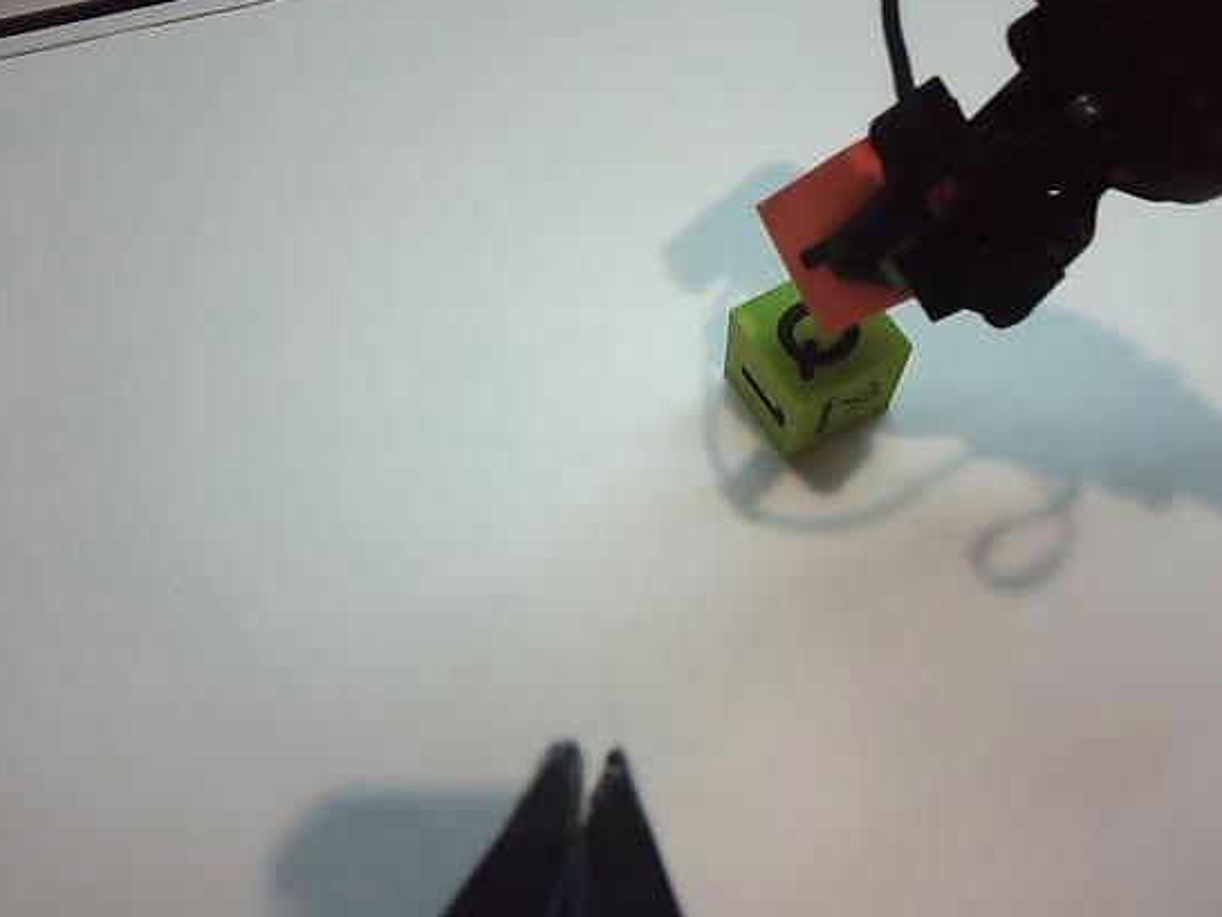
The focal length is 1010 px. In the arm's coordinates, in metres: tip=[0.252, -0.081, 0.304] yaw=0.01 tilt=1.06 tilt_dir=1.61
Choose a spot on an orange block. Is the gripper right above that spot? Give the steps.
Orange block: at (817, 200)
Where the gripper would land: below the image
Gap right in the image ≈ 0.042 m
Gap up in the image ≈ 0.207 m
Image right, in the arm's axes = (cos(yaw), sin(yaw)) = (cos(0.01), sin(0.01)) = (1.000, 0.010)
Image up, in the arm's axes = (-sin(yaw), cos(yaw)) = (-0.010, 1.000)
Move = gap right * image right + gap up * image up = 0.042 * (1.000, 0.010) + 0.207 * (-0.010, 1.000) = (0.040, 0.207) m
Target = tip + move = (0.252, -0.081) + (0.040, 0.207) = (0.292, 0.126) m
Length of the move = sqrt(0.040^2 + 0.207^2) = 0.211 m
Lined up (within 0.02 m)? 0.211 >= 0.02, so no
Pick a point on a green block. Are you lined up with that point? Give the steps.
Green block: at (808, 380)
Where the gripper would land: below the image
Gap right in the image ≈ 0.044 m
Gap up in the image ≈ 0.186 m
Image right, in the arm's axes = (cos(yaw), sin(yaw)) = (cos(0.01), sin(0.01)) = (1.000, 0.010)
Image up, in the arm's axes = (-sin(yaw), cos(yaw)) = (-0.010, 1.000)
Move = gap right * image right + gap up * image up = 0.044 * (1.000, 0.010) + 0.186 * (-0.010, 1.000) = (0.042, 0.186) m
Target = tip + move = (0.252, -0.081) + (0.042, 0.186) = (0.294, 0.105) m
Length of the move = sqrt(0.042^2 + 0.186^2) = 0.191 m
Lined up (within 0.02 m)? 0.191 >= 0.02, so no
